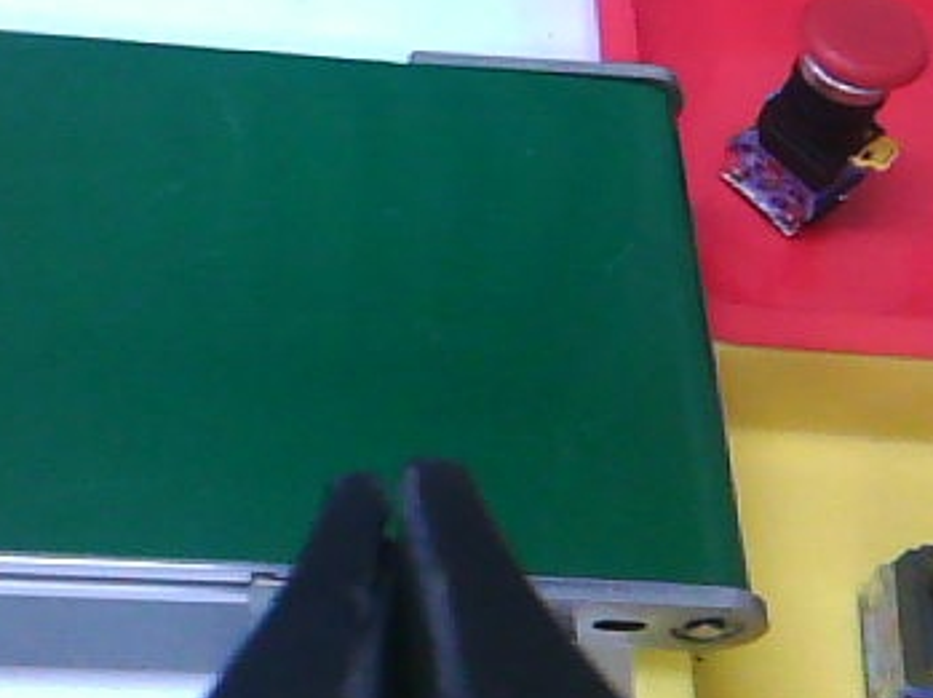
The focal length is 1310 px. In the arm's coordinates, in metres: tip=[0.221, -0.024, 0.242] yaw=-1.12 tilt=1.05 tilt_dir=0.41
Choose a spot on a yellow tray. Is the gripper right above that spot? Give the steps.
Yellow tray: at (864, 455)
Going straight down, the gripper lands: below the image
Error right in the image ≈ 0.147 m
Error up in the image ≈ 0.140 m
Image right, in the arm's axes = (cos(yaw), sin(yaw)) = (cos(-1.12), sin(-1.12)) = (0.436, -0.900)
Image up, in the arm's axes = (-sin(yaw), cos(yaw)) = (0.900, 0.436)
Move = error right · image right + error up · image up = 0.147 · (0.436, -0.900) + 0.140 · (0.900, 0.436) = (0.190, -0.071) m
Target = tip + move = (0.221, -0.024) + (0.190, -0.071) = (0.411, -0.095) m
Length of the move = √(0.190² + (-0.071)²) = 0.203 m
Lined up (within 0.02 m)? 0.203 ≥ 0.02, so no
